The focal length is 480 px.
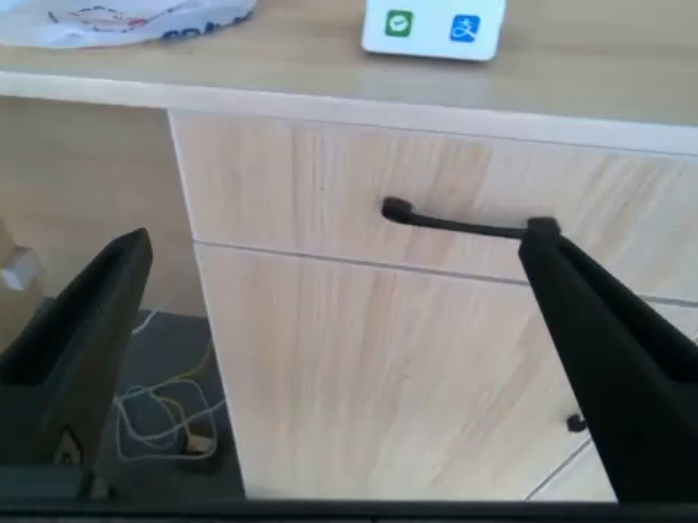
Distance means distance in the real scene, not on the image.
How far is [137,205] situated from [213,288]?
2.008ft

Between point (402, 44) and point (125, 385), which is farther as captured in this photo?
point (125, 385)

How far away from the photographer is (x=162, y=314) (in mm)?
1243

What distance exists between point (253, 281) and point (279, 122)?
180 mm

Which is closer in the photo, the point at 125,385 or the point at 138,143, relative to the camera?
the point at 138,143

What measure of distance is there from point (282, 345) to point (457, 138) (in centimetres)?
30.9

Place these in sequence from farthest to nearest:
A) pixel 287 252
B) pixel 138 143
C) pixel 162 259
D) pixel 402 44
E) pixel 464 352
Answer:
1. pixel 162 259
2. pixel 138 143
3. pixel 464 352
4. pixel 287 252
5. pixel 402 44

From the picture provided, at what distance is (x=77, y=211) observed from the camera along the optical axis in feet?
3.289

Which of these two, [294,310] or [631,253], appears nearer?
[631,253]

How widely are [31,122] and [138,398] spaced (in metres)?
0.676

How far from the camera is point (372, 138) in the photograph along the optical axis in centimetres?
32.6

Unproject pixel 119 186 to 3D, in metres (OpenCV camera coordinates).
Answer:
(-0.471, -0.154, 0.940)

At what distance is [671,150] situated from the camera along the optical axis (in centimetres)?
32.3

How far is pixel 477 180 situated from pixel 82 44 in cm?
30.2

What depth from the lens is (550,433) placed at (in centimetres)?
63.5

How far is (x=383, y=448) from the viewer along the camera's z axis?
72.3cm

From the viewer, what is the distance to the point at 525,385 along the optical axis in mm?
561

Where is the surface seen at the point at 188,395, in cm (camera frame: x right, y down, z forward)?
(-39.9, 33.3, 115.0)

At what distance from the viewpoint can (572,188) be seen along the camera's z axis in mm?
349

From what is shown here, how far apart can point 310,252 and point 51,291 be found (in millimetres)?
1186

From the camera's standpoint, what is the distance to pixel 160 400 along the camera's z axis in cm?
113.7

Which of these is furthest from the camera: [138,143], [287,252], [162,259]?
[162,259]

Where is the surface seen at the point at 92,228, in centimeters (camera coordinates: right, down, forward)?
(-58.8, -7.5, 104.1)
